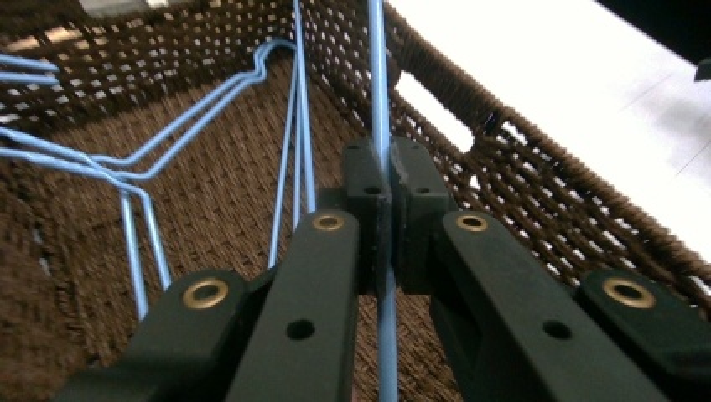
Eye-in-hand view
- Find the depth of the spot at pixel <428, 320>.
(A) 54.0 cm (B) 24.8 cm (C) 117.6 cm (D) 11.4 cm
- B
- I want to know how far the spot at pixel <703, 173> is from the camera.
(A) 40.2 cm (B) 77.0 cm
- A
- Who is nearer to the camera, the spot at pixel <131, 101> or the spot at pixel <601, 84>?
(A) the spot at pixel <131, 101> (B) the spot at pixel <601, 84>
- A
